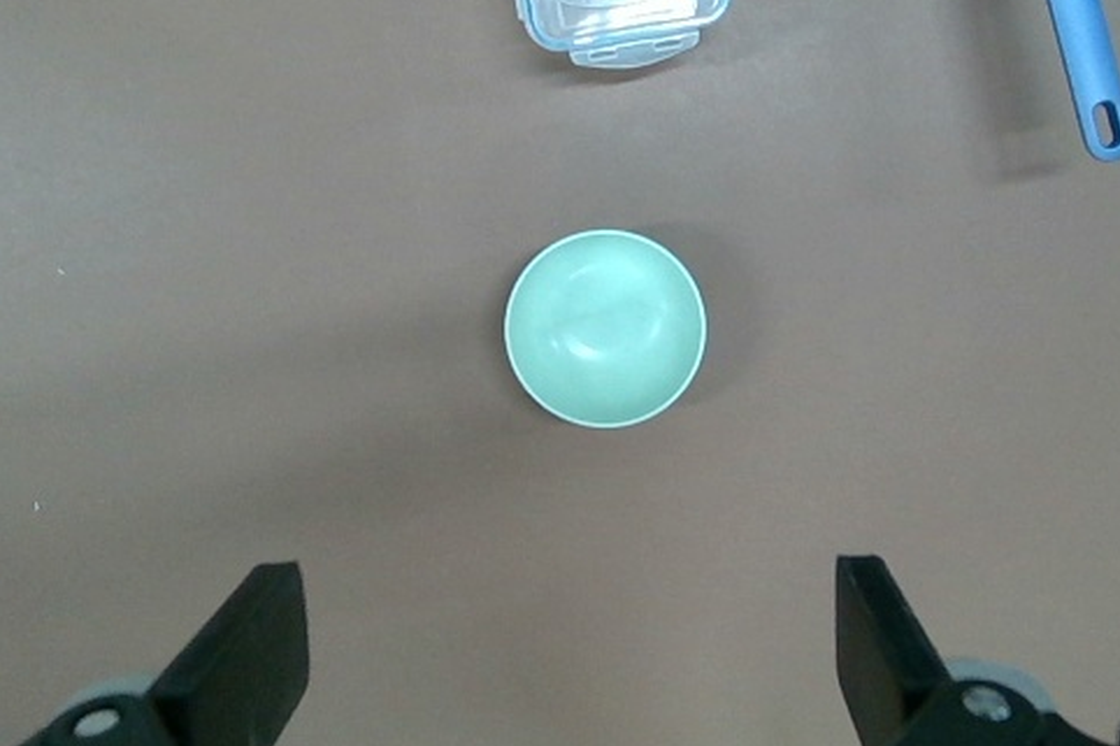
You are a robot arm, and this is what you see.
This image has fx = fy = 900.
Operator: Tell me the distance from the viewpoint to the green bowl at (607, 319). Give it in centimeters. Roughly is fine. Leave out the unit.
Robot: 64
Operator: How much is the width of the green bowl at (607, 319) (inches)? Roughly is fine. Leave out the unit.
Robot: 5
